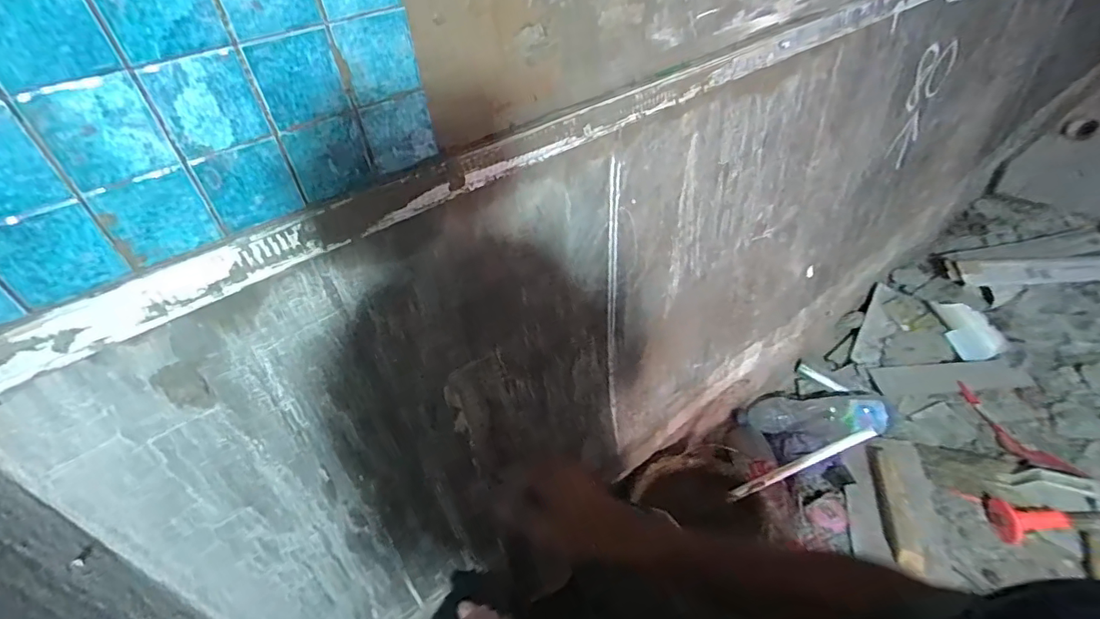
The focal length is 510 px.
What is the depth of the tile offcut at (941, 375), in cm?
126.0
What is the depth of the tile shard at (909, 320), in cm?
135.0
